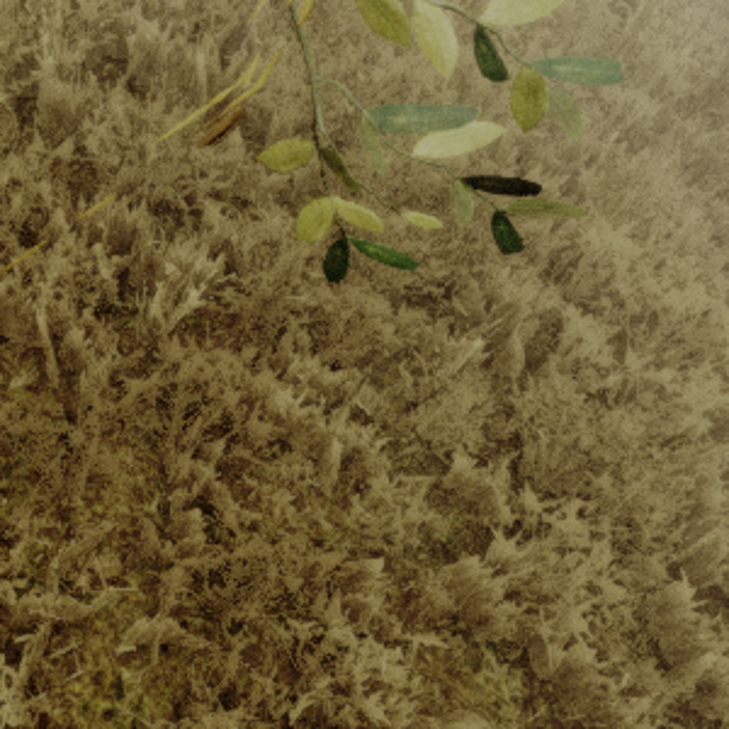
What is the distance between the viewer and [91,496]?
2973 millimetres

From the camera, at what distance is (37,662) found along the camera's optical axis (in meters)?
2.61

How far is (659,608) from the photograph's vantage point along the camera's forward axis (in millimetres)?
3621

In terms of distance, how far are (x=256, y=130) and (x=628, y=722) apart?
342cm

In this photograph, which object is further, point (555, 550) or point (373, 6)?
point (555, 550)

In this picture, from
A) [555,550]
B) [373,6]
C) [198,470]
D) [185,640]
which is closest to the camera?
[373,6]

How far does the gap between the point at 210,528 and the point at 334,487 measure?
58 cm

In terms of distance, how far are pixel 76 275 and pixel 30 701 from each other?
5.21 feet

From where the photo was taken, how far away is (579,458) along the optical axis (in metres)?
3.52

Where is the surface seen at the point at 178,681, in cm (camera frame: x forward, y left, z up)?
(277, 66, -111)

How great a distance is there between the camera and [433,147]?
169 centimetres

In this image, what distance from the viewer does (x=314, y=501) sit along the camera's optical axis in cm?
333

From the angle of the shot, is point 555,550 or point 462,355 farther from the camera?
point 462,355

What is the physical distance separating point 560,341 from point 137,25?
2871 millimetres

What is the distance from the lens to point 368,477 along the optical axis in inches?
132

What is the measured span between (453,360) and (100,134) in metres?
1.99

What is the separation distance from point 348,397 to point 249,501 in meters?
0.68

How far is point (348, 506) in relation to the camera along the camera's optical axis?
11.1 feet

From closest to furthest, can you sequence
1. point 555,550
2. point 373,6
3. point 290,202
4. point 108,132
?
point 373,6
point 108,132
point 555,550
point 290,202

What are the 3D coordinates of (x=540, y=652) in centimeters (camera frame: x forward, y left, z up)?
(327, -72, -117)

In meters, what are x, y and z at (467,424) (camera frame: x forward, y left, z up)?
(3.79, -0.49, -0.28)

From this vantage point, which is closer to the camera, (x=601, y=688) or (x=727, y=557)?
(x=601, y=688)

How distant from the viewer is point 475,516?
3612mm
